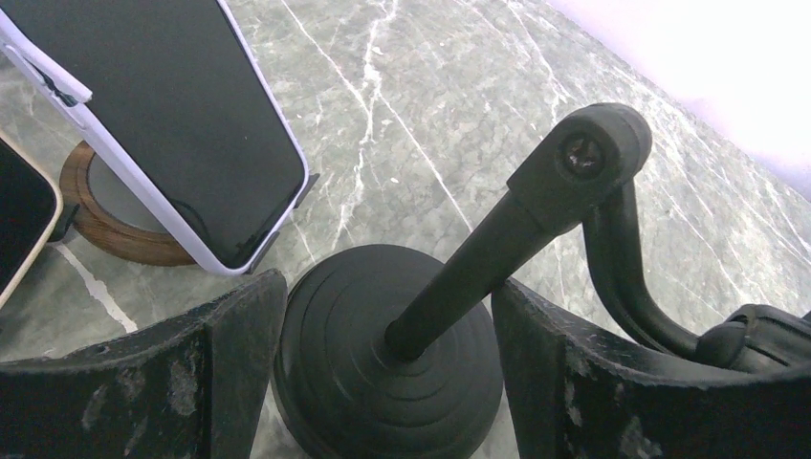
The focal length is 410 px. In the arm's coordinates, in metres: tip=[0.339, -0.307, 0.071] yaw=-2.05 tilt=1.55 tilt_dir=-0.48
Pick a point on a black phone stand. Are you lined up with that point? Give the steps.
Black phone stand: at (363, 383)
Where the gripper would land if it went straight down: (357, 330)
Offset right in the image ≈ 0.006 m
Offset up in the image ≈ -0.022 m
Image right, in the arm's axes = (cos(yaw), sin(yaw)) = (cos(-2.05), sin(-2.05)) = (-0.461, -0.887)
Image up, in the arm's axes = (-sin(yaw), cos(yaw)) = (0.887, -0.461)
Move = offset right × image right + offset up × image up = 0.006 × (-0.461, -0.887) + (-0.022) × (0.887, -0.461) = (-0.022, 0.005) m
Goal = tip + move = (0.339, -0.307) + (-0.022, 0.005) = (0.317, -0.302) m
Distance to move = √((-0.022)² + 0.005²) = 0.023 m
Lined up (within 0.02 m)? 0.023 ≥ 0.02, so no
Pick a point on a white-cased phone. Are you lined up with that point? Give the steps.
White-cased phone: at (183, 125)
Where the gripper would land if it went straight down: (357, 330)
Offset right in the image ≈ -0.083 m
Offset up in the image ≈ 0.045 m
Image right, in the arm's axes = (cos(yaw), sin(yaw)) = (cos(-2.05), sin(-2.05)) = (-0.461, -0.887)
Image up, in the arm's axes = (-sin(yaw), cos(yaw)) = (0.887, -0.461)
Move = offset right × image right + offset up × image up = -0.083 × (-0.461, -0.887) + 0.045 × (0.887, -0.461) = (0.078, 0.053) m
Goal = tip + move = (0.339, -0.307) + (0.078, 0.053) = (0.417, -0.254) m
Distance to move = √(0.078² + 0.053²) = 0.094 m
Lined up (within 0.02 m)? 0.094 ≥ 0.02, so no
